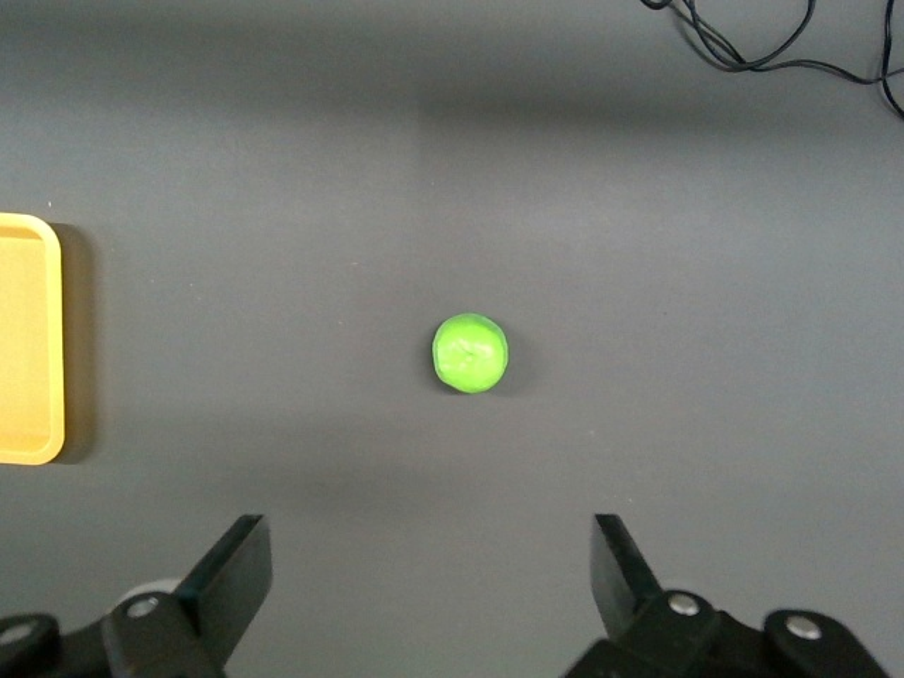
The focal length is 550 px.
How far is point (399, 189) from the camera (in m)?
0.564
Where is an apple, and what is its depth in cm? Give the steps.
Location: (468, 352)
Edges: (470, 314), (470, 393)
Size in the image = 393 - 314 = 79 px
Physical size: about 7.6 cm
Depth = focal length * physical size / size in the image = 550 * 7.6 / 79 = 52.9 cm
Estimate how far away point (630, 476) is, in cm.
59.0
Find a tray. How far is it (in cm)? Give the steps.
Location: (28, 341)
Edges: (32, 216), (32, 464)
Size in the image = 464 - 216 = 248 px
Physical size: about 26.5 cm
Depth = focal length * physical size / size in the image = 550 * 26.5 / 248 = 58.8 cm
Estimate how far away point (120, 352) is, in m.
0.597
